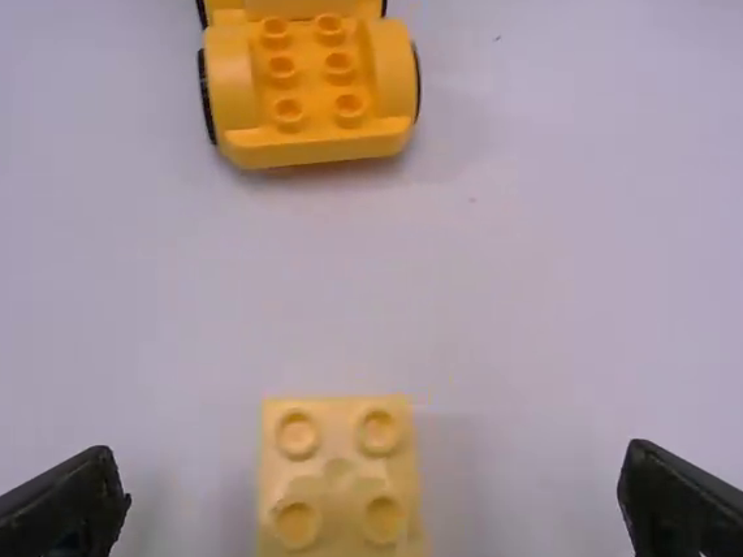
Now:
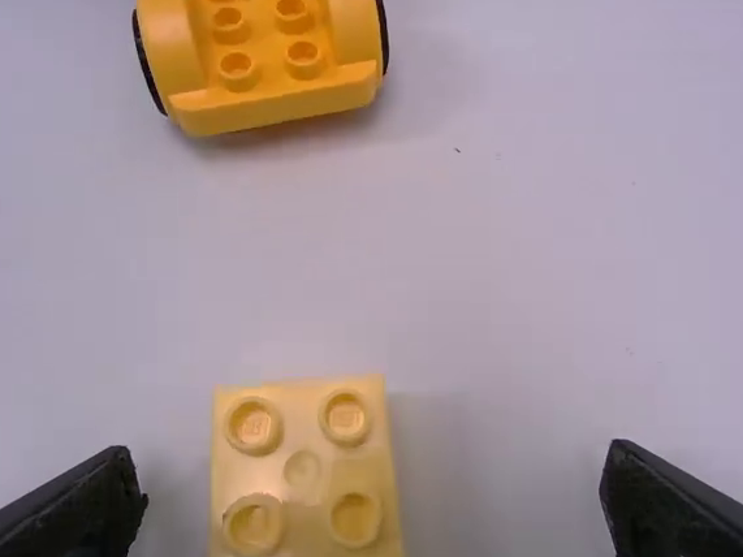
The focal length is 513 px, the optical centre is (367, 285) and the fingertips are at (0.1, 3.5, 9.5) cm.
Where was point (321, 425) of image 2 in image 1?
[356, 437]
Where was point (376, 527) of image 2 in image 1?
[404, 528]
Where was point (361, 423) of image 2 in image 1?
[390, 437]
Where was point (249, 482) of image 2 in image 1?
[292, 482]
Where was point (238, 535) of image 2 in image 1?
[282, 529]
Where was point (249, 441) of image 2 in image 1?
[292, 447]
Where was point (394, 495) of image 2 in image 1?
[420, 500]
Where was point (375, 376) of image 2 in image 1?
[405, 396]
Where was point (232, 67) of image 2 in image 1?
[284, 110]
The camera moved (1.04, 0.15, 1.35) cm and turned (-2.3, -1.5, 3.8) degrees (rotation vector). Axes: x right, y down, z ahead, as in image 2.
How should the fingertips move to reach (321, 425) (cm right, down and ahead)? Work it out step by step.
In image 1: (356, 437)
Lens distortion: small
Without the rotation = (356, 437) rotated by (2.3, 1.5, -3.8) degrees = (379, 415)
Disparity in x = 379 − 321 = 58 px
Pixels from centre = 379 − 367 = 12 px
Depth = (focal length × move right − pixels from centre × move ahead) / disparity = (513 × 1.04 − 12 × 1.35) / 58 = (533.52 − 16.2) / 58 = 517.32 / 58 = 8.9 cm
Right of the camera = (x − centre x) × depth / focal length = (321 − 367) × 8.9 / 513 = -0.8 cm
Down from the camera = (y − centre y) × depth / focal length = (425 − 285) × 8.9 / 513 = 2.4 cm
From the fingertips = (right, down, depth) − fingertips = (-0.8, 2.4, 8.9) − (0.1, 3.5, 9.5) = (-0.9, -1.1, -0.6) cm
Between the fingers? maybe
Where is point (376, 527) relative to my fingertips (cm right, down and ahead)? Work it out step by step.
In image 1: (404, 528)
Lens distortion: small
Without the rotation = (404, 528) rotated by (2.3, 1.5, -3.8) degrees = (432, 500)
Disparity in x = 432 − 376 = 56 px
Pixels from centre = 432 − 367 = 65 px
Depth = (focal length × move right − pixels from centre × move ahead) / disparity = (513 × 1.04 − 65 × 1.35) / 56 = (533.52 − 87.75) / 56 = 445.77 / 56 = 8.0 cm
Right of the camera = (x − centre x) × depth / focal length = (376 − 367) × 8.0 / 513 = 0.1 cm
Down from the camera = (y − centre y) × depth / focal length = (527 − 285) × 8.0 / 513 = 3.8 cm
From the fingertips = (right, down, depth) − fingertips = (0.1, 3.8, 8.0) − (0.1, 3.5, 9.5) = (0.0, 0.3, -1.5) cm
Between the fingers? yes
